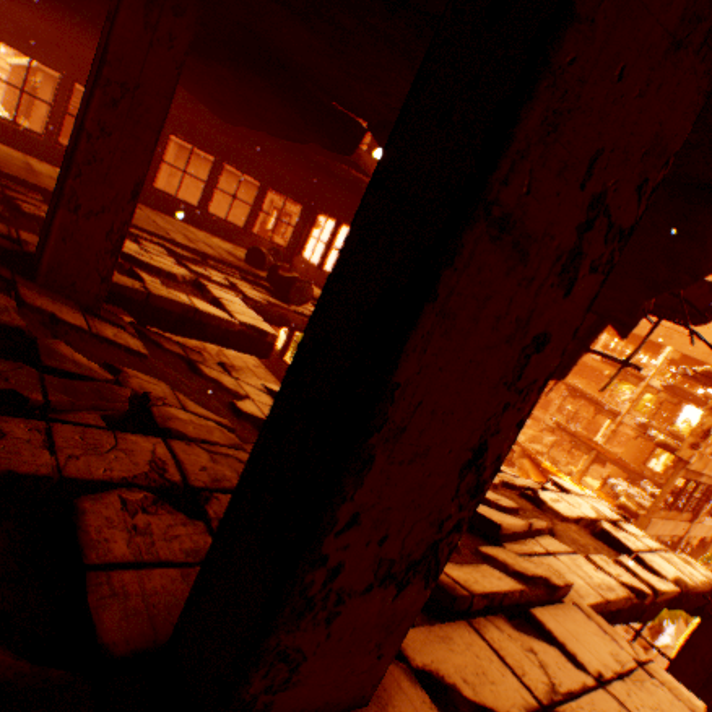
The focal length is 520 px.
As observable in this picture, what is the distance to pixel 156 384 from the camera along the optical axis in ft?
15.1

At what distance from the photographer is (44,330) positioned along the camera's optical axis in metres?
4.54

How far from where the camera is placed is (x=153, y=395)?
139 inches

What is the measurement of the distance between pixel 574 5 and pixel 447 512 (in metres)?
1.24

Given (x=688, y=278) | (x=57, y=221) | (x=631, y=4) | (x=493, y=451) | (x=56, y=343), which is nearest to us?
(x=631, y=4)

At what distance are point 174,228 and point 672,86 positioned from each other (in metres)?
12.9

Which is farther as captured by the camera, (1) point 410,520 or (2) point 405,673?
(2) point 405,673

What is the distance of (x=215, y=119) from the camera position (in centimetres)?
1285

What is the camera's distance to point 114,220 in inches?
215

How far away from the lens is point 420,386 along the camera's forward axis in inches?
48.5

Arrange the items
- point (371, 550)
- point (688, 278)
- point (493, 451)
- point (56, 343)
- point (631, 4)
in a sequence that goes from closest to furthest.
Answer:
point (631, 4) < point (371, 550) < point (493, 451) < point (56, 343) < point (688, 278)

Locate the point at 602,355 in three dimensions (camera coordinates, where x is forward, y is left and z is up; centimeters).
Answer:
(607, -302, -1)

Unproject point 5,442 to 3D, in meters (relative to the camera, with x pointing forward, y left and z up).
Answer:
(2.43, 1.51, -0.40)

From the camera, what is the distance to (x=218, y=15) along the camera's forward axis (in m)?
5.69

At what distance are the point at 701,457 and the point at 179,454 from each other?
2091 centimetres

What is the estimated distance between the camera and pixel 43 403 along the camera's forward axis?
288cm

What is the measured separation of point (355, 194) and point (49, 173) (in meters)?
6.35

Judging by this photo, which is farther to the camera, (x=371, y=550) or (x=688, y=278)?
(x=688, y=278)

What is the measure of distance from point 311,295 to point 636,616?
825cm

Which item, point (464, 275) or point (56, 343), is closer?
point (464, 275)

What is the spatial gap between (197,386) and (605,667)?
4370 mm

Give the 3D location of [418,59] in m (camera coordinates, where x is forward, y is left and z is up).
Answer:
(3.78, -0.46, 2.00)

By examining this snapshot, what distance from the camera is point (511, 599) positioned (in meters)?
2.75
